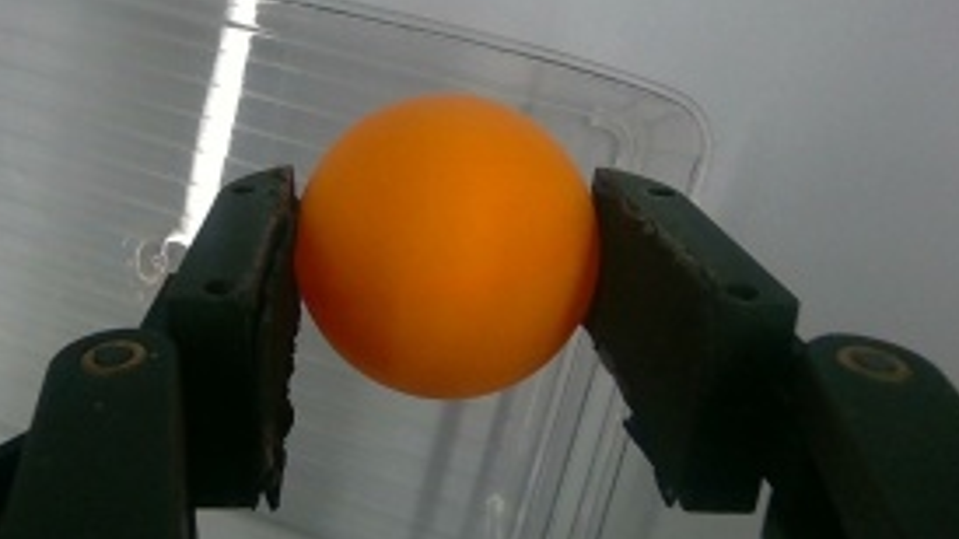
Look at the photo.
[request] Where along the depth axis is the orange ball @ (x=446, y=243), counting from the camera? Measure in cm. Roughly is fine. Digits only.
[reply] 8
[request] How wide is the orange ball @ (x=446, y=243) where the fingers would close on it? Measure in cm. Roughly is fine. Digits only.
[reply] 3
